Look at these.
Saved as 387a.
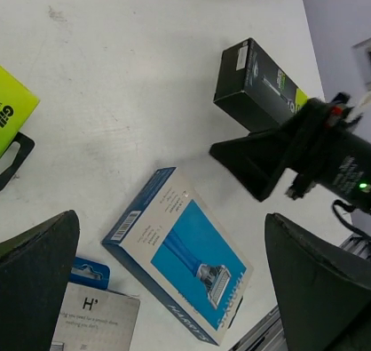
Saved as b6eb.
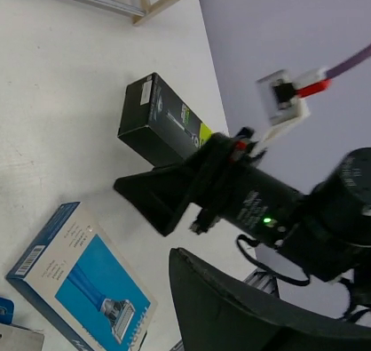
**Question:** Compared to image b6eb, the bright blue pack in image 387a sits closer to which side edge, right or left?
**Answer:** right

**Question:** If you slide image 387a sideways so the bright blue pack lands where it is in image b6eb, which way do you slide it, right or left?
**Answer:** left

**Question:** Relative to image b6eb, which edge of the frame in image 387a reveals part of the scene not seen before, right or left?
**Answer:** left

